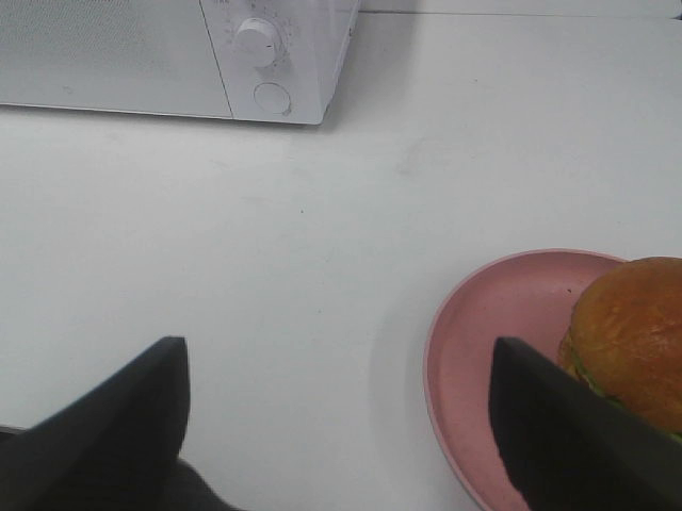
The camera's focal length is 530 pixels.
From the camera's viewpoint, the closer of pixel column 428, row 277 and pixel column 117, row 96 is pixel column 428, row 277.
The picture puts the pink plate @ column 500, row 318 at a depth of 39.3 centimeters.
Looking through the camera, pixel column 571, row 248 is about 43.3 centimeters away.
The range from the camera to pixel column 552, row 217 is 45.4 centimeters.
